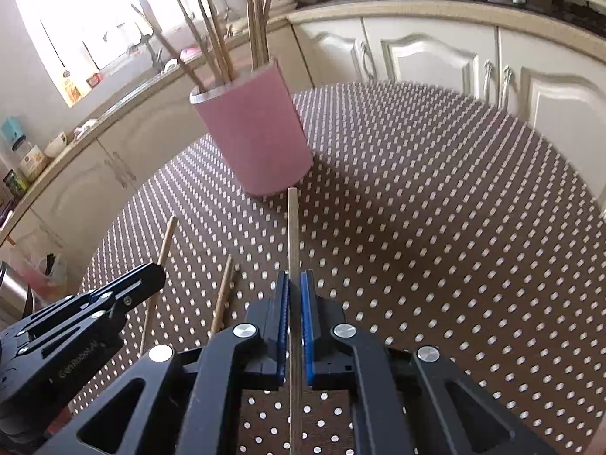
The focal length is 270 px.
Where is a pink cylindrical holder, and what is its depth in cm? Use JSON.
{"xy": [250, 118], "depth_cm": 20.5}
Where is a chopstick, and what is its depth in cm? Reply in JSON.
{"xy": [209, 59], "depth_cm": 23.1}
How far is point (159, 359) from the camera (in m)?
0.062
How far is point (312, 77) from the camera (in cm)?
108.4
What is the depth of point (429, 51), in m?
0.522
